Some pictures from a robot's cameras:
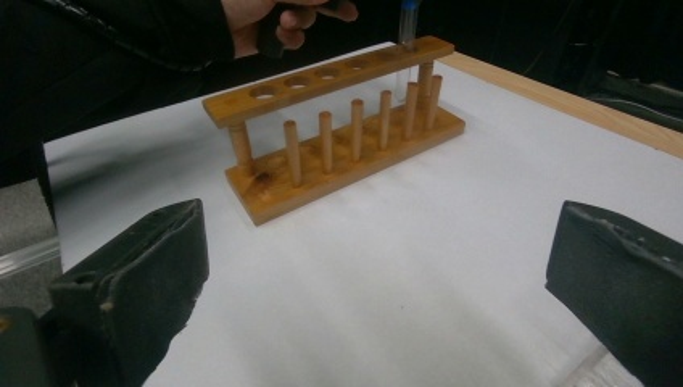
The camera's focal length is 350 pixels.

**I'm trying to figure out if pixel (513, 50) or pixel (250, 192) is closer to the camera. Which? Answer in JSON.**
{"value": "pixel (250, 192)"}

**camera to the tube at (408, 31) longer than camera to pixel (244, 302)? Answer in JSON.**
{"value": true}

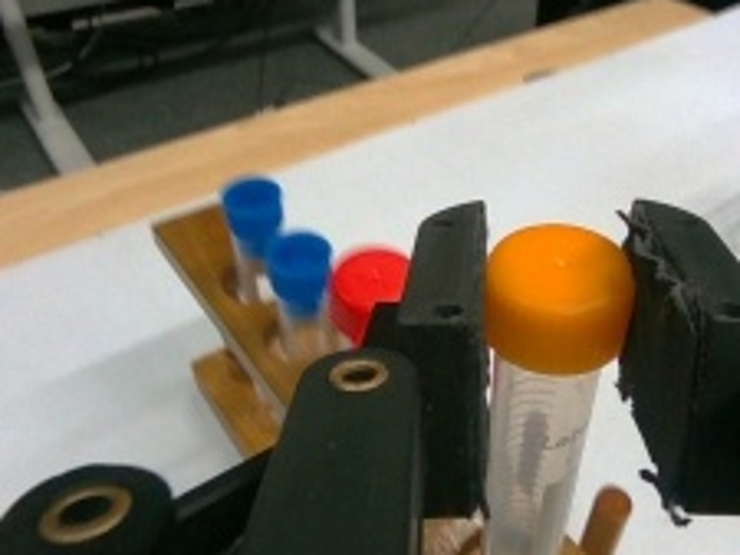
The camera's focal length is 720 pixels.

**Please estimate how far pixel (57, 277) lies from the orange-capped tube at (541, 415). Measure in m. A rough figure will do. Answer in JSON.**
{"value_m": 0.33}

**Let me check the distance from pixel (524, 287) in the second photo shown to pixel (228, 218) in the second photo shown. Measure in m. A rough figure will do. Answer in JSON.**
{"value_m": 0.13}

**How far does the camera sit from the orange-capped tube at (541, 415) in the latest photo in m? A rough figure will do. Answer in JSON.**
{"value_m": 0.09}

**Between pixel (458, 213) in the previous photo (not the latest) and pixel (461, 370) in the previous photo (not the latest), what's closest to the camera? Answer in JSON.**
{"value": "pixel (461, 370) in the previous photo (not the latest)"}

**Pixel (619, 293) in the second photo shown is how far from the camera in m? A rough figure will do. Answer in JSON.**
{"value_m": 0.08}

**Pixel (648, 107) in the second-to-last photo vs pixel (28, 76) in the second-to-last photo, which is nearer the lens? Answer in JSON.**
{"value": "pixel (28, 76) in the second-to-last photo"}

